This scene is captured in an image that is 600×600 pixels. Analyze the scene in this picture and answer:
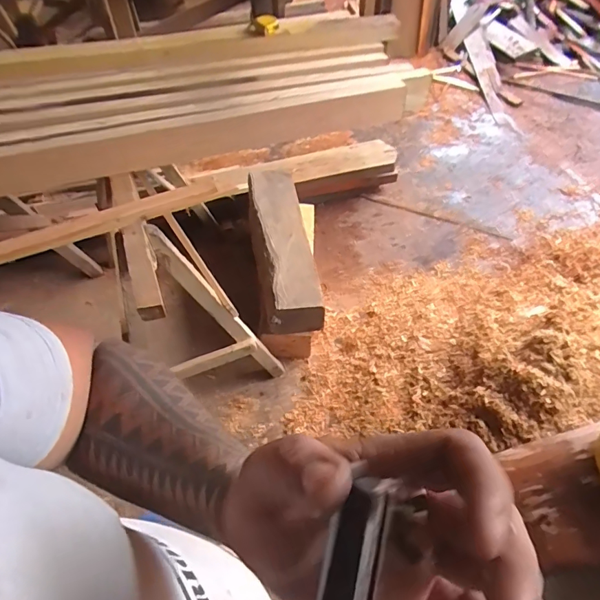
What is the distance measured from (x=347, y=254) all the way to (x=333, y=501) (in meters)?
1.959

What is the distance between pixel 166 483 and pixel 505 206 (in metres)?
2.402

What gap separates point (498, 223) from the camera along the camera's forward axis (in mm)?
2216

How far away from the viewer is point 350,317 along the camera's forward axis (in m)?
1.848

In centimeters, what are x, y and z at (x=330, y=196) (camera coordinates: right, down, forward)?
(15.7, -53.0, 222.2)

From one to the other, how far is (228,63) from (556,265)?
64.84 inches

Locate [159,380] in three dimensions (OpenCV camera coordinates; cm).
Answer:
(-11.4, 6.5, 35.1)

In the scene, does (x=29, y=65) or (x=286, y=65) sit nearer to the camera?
(x=29, y=65)

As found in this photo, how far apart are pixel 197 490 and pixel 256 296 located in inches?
74.37

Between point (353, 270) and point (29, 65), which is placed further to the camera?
point (353, 270)

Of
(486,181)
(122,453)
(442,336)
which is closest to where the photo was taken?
(122,453)

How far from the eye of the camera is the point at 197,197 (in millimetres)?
1023

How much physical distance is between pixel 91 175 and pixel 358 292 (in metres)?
1.182

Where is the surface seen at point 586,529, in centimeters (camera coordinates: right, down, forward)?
(36.2, 29.0, 54.9)

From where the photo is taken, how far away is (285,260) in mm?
1647

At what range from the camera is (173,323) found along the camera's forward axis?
1.932 m

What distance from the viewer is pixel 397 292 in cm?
192.7

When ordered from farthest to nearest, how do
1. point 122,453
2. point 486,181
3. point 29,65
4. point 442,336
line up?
point 486,181 → point 442,336 → point 29,65 → point 122,453

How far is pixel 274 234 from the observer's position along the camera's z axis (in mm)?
1731

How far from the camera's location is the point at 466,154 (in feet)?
8.621

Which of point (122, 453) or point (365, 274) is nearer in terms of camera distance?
point (122, 453)

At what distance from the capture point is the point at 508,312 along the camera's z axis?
1.766 meters

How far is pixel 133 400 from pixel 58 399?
0.058 m
